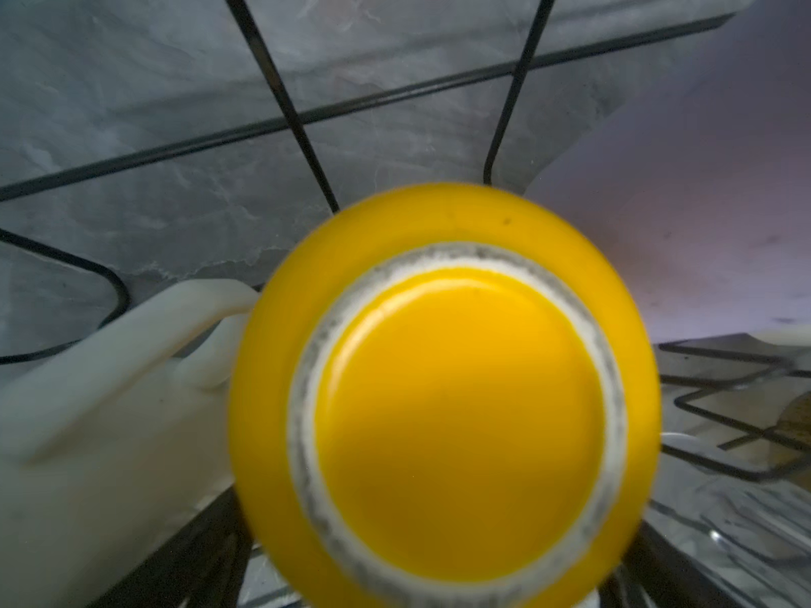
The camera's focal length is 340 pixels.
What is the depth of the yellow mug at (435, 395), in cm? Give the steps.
Real size ≈ 7.3 cm
Edge pixels: (230, 395), (659, 395)
Size in pixels = 659 - 230 = 429 px
Distance from the camera = focal length * real size / size in pixels = 340 * 7.3 / 429 = 5.8 cm
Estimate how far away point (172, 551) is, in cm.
7.0
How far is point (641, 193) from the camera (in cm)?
8.4
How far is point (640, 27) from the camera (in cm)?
19.3
